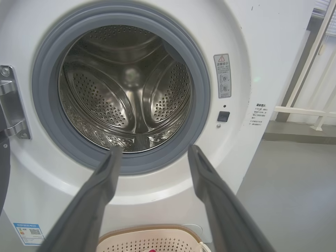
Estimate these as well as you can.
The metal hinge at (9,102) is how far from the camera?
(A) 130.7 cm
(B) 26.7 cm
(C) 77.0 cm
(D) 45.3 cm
B
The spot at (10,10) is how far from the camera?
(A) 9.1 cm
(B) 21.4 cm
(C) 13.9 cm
B
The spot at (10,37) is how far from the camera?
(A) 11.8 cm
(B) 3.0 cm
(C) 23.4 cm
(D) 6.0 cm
C
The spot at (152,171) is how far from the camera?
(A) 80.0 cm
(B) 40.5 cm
B
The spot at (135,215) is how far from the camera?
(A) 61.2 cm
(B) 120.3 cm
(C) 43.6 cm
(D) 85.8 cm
C
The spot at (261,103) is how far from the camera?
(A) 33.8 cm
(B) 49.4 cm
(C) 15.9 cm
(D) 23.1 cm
A
